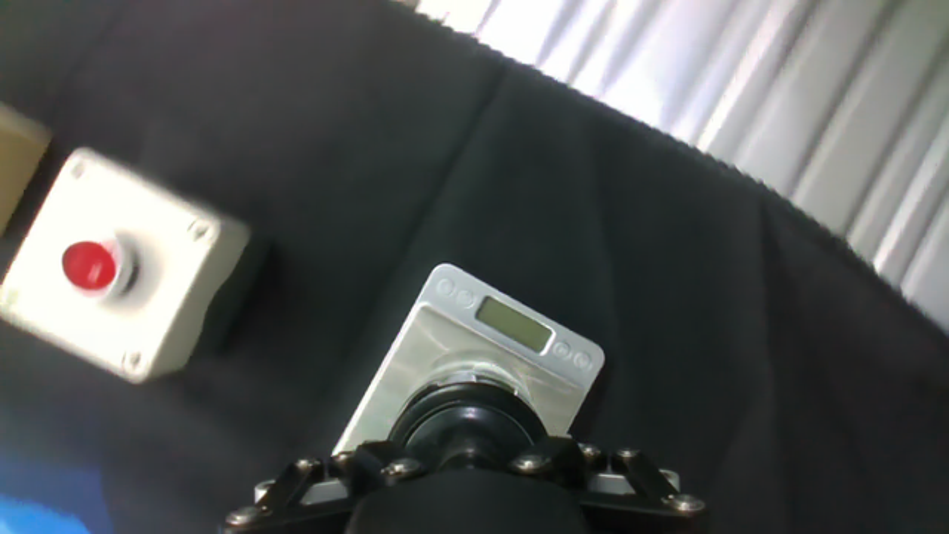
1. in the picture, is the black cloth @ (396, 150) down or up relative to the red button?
up
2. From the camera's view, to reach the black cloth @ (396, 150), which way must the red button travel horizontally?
right
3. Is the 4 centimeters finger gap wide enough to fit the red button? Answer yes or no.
Yes.
